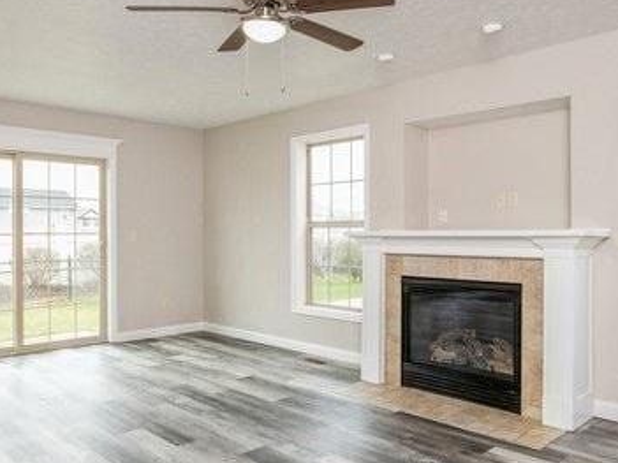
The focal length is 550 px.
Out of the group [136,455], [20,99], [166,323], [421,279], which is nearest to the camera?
[136,455]

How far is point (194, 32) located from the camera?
3.78m

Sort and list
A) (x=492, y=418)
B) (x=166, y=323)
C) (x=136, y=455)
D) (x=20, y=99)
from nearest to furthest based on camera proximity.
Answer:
(x=136, y=455)
(x=492, y=418)
(x=20, y=99)
(x=166, y=323)

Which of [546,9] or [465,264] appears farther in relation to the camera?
[465,264]

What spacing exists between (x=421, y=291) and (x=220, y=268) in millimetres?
3189

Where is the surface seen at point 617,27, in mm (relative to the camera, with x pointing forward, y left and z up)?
(3768, -2070, 1373)

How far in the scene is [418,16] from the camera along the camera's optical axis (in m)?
3.57

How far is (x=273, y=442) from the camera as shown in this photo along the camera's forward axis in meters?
3.41

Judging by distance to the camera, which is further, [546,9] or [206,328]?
[206,328]

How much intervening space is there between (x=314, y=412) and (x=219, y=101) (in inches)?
131

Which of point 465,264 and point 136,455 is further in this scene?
point 465,264

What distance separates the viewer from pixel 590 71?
3.96 m

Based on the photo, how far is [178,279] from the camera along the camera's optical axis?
23.2 ft

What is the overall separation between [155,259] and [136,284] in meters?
0.40

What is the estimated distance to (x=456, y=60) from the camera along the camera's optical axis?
449cm

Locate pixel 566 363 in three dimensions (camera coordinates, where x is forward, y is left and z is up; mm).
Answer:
(3730, -1723, -889)

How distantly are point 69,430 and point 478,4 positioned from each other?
3.77 m

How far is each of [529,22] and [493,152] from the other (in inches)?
52.2

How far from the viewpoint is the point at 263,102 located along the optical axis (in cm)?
581

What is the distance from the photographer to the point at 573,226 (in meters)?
4.06

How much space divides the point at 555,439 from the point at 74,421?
3195 mm

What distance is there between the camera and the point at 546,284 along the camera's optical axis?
12.7 ft

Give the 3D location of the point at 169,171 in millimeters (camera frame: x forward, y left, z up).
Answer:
(6993, 1794, 766)
